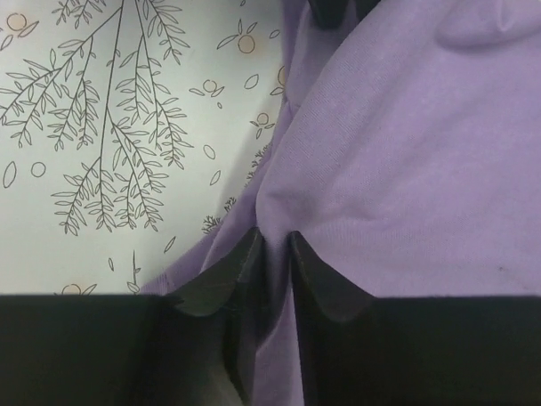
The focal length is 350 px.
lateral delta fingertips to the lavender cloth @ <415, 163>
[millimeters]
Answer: That's 67 mm right.
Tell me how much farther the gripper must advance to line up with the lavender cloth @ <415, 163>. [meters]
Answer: The lavender cloth @ <415, 163>: 0.036 m.
